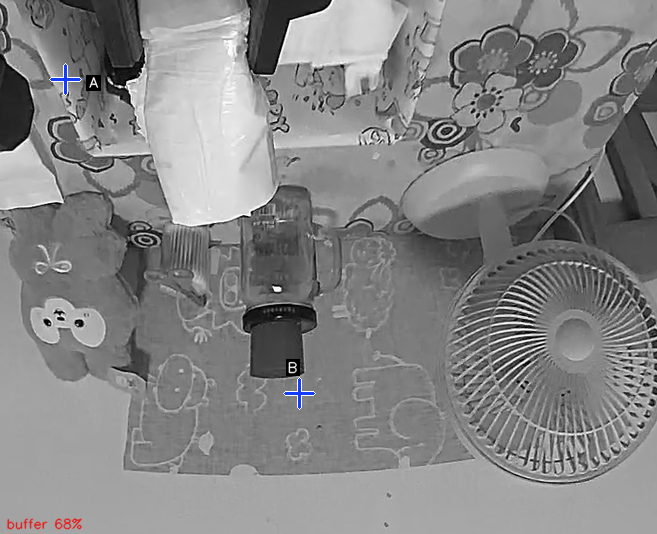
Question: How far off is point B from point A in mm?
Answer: 456 mm

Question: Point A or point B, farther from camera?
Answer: point B

